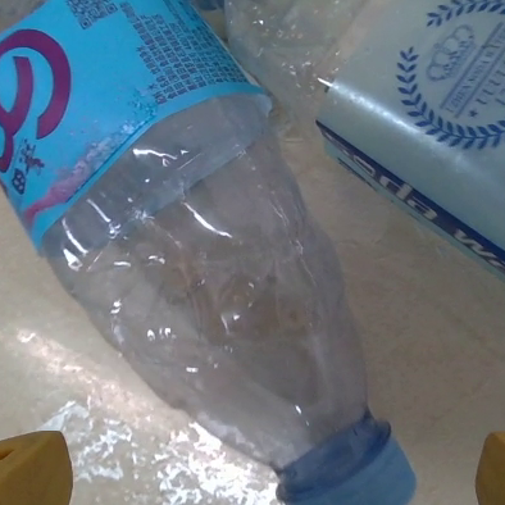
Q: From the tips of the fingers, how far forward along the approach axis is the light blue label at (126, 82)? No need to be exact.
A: 4 cm
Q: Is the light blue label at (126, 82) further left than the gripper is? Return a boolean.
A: true
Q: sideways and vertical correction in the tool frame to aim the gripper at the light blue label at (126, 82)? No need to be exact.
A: left: 3 cm / up: 6 cm
